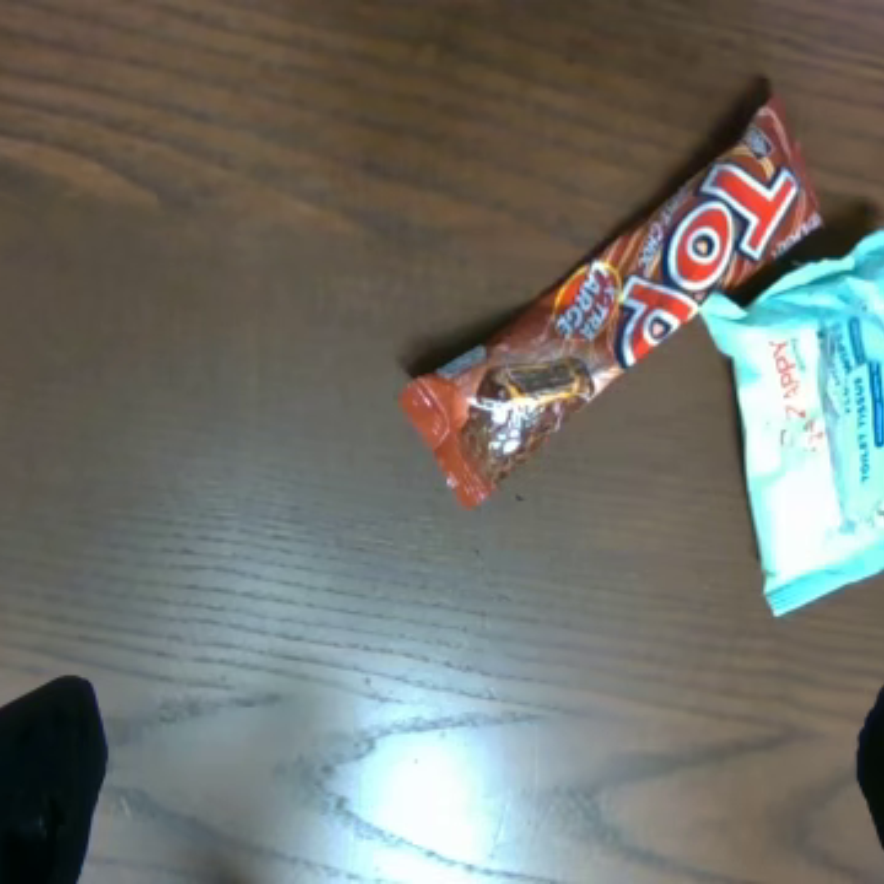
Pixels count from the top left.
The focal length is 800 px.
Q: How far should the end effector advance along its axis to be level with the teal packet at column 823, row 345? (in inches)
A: Roughly 7.7 in.
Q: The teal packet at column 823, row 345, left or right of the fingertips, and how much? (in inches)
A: It comes to 4.8 in right.
